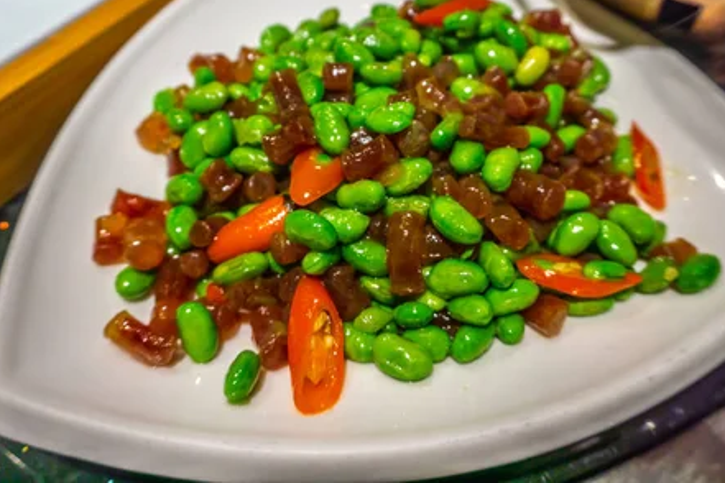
Along the camera's viewing axis, the green edamame bean at pixel [198, 332] is twenty-two centimetres out.
In this image, the depth of pixel [633, 148] is roughly twenty-seven centimetres.
From the viewpoint of this photo, the red chili pepper slice at pixel [314, 349] is twenty-two centimetres away.
